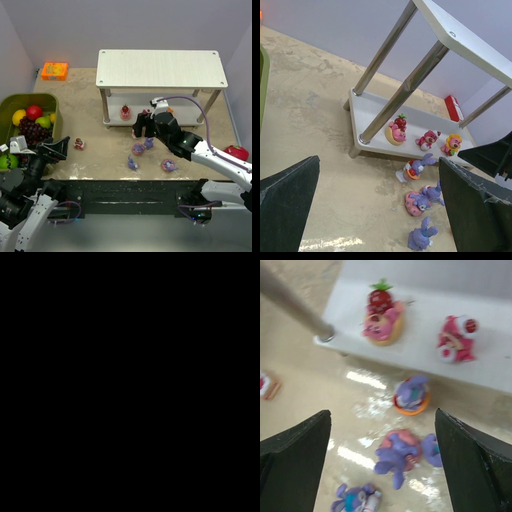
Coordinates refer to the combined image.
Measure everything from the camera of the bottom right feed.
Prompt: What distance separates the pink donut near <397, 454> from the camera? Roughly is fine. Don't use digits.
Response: twenty-eight centimetres

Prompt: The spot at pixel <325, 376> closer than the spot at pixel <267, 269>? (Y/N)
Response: N

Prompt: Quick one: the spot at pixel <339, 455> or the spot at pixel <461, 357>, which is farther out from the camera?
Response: the spot at pixel <339, 455>

